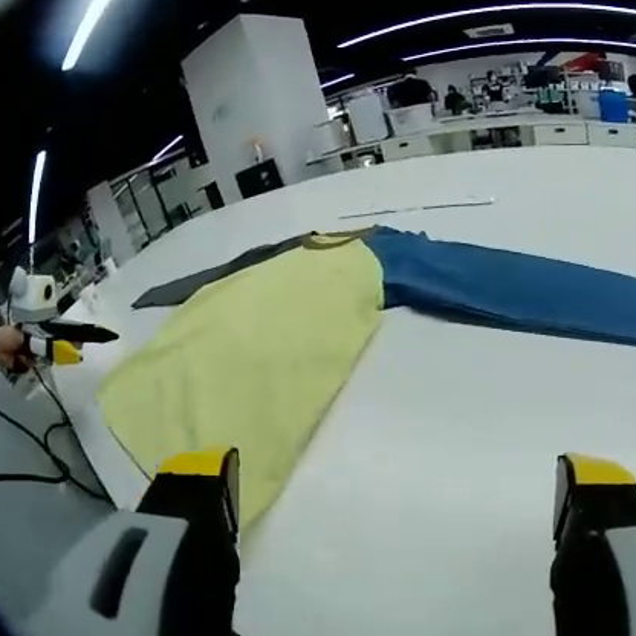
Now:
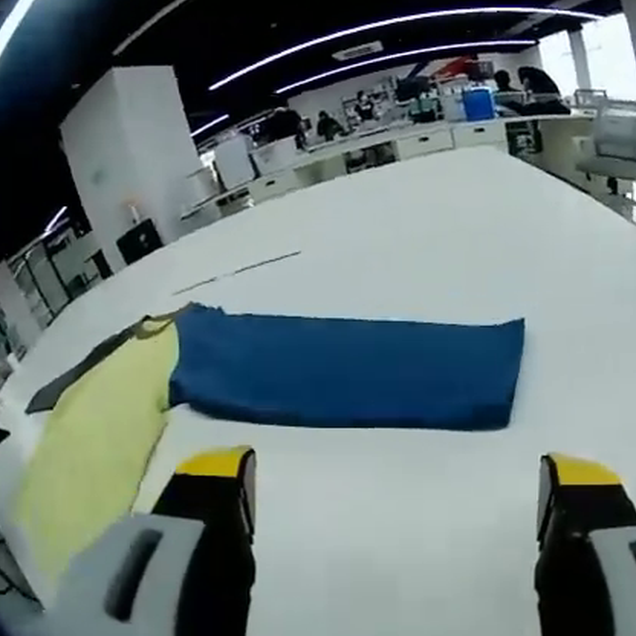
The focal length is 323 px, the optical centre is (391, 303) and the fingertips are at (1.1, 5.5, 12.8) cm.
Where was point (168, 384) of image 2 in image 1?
[383, 286]
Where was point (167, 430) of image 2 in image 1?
[382, 327]
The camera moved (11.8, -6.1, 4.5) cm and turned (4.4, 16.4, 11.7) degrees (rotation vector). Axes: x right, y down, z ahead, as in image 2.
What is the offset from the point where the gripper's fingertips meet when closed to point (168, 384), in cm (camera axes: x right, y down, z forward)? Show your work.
Match in image 1: (383, 286)
Lens distortion: too large to triangulate
Estimated depth ≈ 25.1 cm
Right of the camera ≈ -21.5 cm
Down from the camera ≈ 7.8 cm
From the fingertips = (right, down, depth) − fingertips = (-21.5, 7.8, 25.1) − (1.1, 5.5, 12.8) = (-22.6, 2.3, 12.3) cm
If I closed now, would that point be between the fingertips? no
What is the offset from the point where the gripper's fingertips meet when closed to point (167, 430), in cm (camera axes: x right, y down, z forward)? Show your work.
Match in image 1: (382, 327)
Lens distortion: too large to triangulate
Estimated depth ≈ 21.8 cm
Right of the camera ≈ -19.7 cm
Down from the camera ≈ 11.2 cm
From the fingertips = (right, down, depth) − fingertips = (-19.7, 11.2, 21.8) − (1.1, 5.5, 12.8) = (-20.8, 5.7, 9.0) cm
If I closed now, would that point be between the fingertips? no
